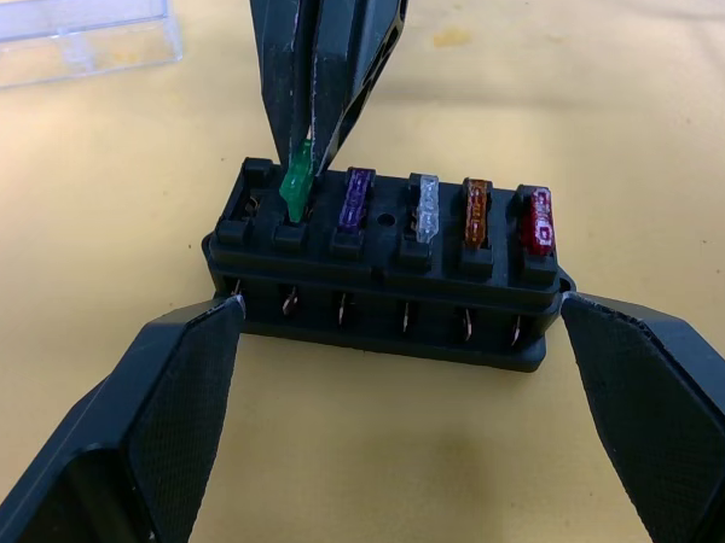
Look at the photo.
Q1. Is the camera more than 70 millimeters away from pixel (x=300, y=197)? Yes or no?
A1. Yes.

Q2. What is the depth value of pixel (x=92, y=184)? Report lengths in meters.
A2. Its depth is about 0.179 meters.

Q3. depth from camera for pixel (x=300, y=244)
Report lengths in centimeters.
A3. It's 12.1 centimeters away.

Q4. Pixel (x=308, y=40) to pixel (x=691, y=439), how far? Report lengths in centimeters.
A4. About 10.7 centimeters.

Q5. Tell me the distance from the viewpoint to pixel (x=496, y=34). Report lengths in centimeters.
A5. Its depth is about 23.9 centimeters.

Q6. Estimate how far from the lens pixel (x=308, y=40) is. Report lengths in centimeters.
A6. Roughly 11.2 centimeters.

